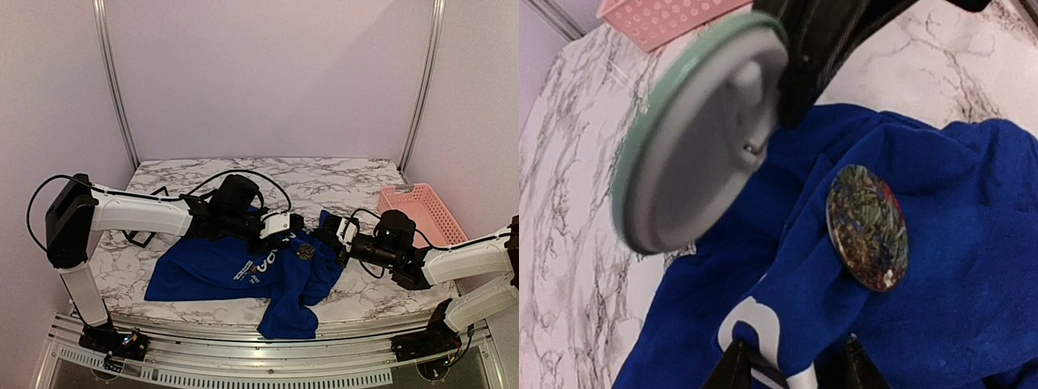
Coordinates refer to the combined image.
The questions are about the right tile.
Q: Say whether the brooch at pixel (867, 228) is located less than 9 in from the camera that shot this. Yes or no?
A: Yes.
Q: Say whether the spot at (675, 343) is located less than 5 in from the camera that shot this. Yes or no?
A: No.
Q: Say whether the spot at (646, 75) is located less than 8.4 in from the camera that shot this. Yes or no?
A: No.
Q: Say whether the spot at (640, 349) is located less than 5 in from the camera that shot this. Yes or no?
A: No.
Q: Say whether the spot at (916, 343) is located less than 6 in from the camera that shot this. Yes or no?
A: Yes.
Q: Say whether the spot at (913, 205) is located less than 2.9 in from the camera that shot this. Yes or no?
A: No.
